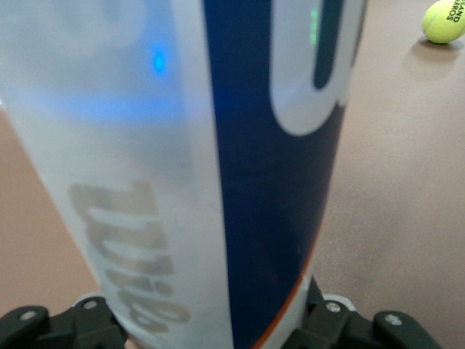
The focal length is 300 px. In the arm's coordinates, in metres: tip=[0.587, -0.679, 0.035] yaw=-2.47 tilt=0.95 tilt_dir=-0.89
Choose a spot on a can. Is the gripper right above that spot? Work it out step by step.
Can: at (174, 111)
Where the gripper would land: (225, 315)
Gap right in the picture ≈ 0.001 m
Gap up in the picture ≈ -0.030 m (measured parallel to the ground, though from here the point appears above the landing spot)
Picture right, in the arm's axes = (cos(yaw), sin(yaw)) = (cos(-2.47), sin(-2.47)) = (-0.783, -0.622)
Picture up, in the arm's axes = (-sin(yaw), cos(yaw)) = (0.622, -0.783)
Move = gap right × picture right + gap up × picture up = 0.001 × (-0.783, -0.622) + (-0.030) × (0.622, -0.783) = (-0.019, 0.023) m
Target = tip + move = (0.587, -0.679) + (-0.019, 0.023) = (0.568, -0.656) m
Length of the move = √((-0.019)² + 0.023²) = 0.030 m
Lined up (within 0.02 m)? 0.030 ≥ 0.02, so no
